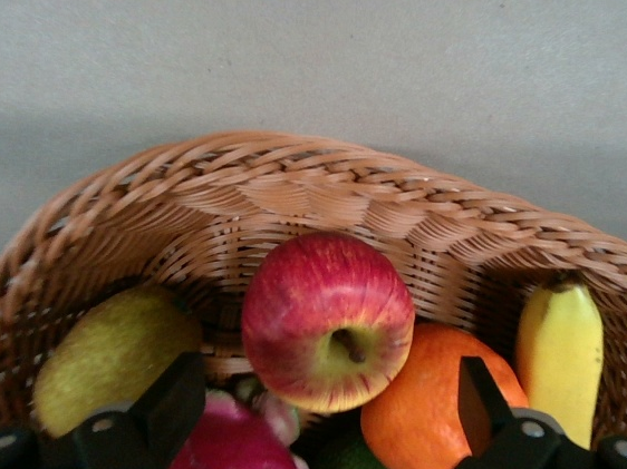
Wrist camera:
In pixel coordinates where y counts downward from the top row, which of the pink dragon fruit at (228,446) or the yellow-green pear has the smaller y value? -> The yellow-green pear
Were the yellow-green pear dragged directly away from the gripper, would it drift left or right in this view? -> Left
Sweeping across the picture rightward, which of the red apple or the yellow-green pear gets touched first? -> The yellow-green pear
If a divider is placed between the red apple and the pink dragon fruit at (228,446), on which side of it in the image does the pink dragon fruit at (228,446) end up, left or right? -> Left
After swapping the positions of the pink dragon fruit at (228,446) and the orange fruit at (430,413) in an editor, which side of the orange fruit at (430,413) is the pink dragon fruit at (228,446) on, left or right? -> Right
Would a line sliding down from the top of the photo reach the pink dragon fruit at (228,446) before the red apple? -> No
